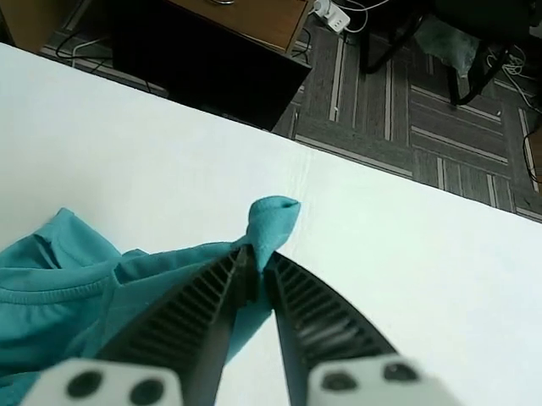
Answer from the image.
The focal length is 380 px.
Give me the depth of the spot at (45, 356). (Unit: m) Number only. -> 0.28
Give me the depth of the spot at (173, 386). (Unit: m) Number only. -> 0.07
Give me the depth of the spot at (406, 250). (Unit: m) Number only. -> 0.42
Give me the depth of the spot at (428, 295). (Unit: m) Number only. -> 0.40
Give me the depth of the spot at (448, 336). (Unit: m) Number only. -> 0.39
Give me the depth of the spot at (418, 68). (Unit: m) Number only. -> 1.79
